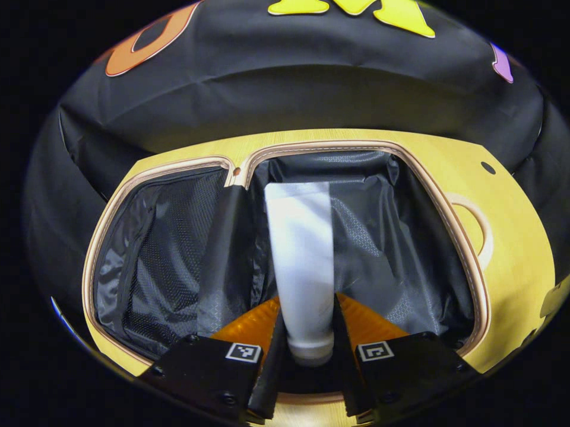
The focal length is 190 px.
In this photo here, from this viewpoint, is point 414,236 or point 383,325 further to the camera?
point 414,236

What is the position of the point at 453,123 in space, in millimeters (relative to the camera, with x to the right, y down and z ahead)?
(437, -288, 293)

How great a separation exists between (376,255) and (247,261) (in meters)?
0.135

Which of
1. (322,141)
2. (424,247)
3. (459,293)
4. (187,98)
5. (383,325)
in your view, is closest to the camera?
(383,325)

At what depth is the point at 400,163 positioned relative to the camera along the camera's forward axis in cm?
21.7

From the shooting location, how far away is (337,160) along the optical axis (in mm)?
239

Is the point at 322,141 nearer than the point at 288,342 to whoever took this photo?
No

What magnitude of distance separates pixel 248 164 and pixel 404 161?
0.204 metres

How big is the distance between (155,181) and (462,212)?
504 millimetres

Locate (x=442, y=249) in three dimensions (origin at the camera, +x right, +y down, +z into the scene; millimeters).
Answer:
(154, 42, 136)

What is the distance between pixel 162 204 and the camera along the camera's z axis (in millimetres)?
215

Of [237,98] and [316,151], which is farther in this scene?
[237,98]

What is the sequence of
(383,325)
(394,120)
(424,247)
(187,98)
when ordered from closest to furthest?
(383,325) < (424,247) < (187,98) < (394,120)

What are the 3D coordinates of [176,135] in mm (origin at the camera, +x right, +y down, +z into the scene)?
(-263, -204, 353)

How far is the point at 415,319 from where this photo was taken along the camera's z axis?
0.127 m

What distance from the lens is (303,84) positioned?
0.276m

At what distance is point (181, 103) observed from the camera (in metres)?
0.284

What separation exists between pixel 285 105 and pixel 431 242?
1.189 ft

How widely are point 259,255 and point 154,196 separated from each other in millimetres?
188

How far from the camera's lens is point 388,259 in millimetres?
179

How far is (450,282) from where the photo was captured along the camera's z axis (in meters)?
0.115

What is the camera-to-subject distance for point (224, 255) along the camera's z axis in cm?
14.6

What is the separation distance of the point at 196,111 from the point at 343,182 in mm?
341
